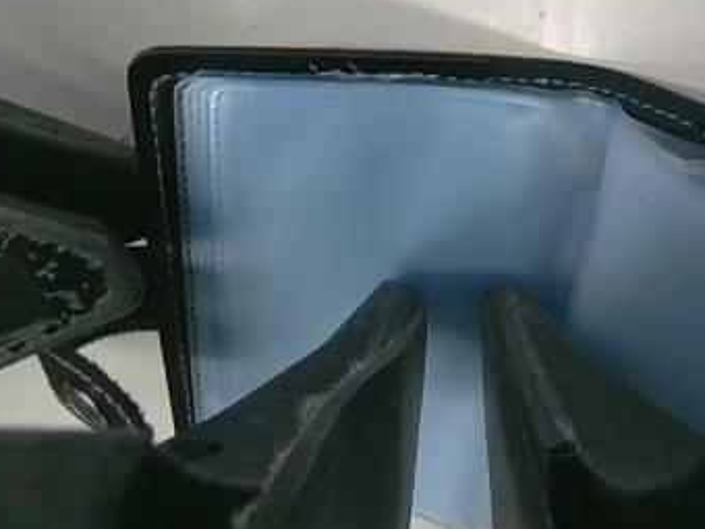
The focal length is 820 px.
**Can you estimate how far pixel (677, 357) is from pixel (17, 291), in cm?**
10.4

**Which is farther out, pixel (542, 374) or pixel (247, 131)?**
pixel (247, 131)

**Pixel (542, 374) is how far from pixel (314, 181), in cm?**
6.7

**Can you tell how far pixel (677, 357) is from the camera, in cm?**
12.7

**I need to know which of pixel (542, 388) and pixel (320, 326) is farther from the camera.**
pixel (320, 326)

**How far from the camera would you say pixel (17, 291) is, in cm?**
13.4

